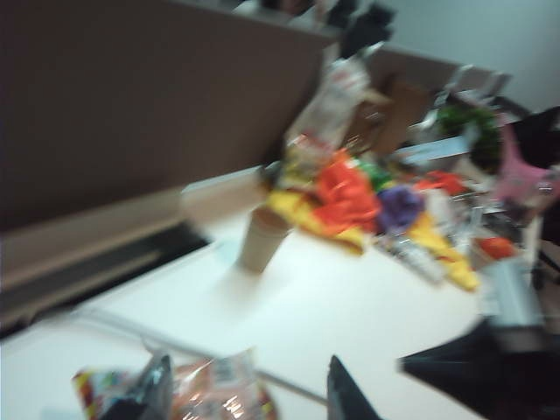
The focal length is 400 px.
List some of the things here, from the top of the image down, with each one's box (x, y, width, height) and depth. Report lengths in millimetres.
1. clear plastic bag: [281, 58, 88, 132]; 898 mm
2. brown cardboard box: [372, 78, 59, 77]; 1262 mm
3. brown cardboard box: [342, 88, 51, 66]; 988 mm
4. green plant: [438, 106, 63, 67]; 1432 mm
5. pink bag: [492, 116, 68, 88]; 1281 mm
6. orange cloth: [313, 150, 68, 84]; 891 mm
7. orange cloth: [414, 171, 52, 24]; 1215 mm
8. purple cloth: [376, 186, 48, 47]; 976 mm
9. yellow cloth: [267, 190, 98, 64]; 864 mm
10. paper cup: [239, 206, 53, 67]; 623 mm
11. yellow cloth: [407, 212, 73, 78]; 986 mm
12. clear plastic bag: [381, 232, 64, 52]; 897 mm
13. clear plastic bag: [171, 351, 106, 69]; 370 mm

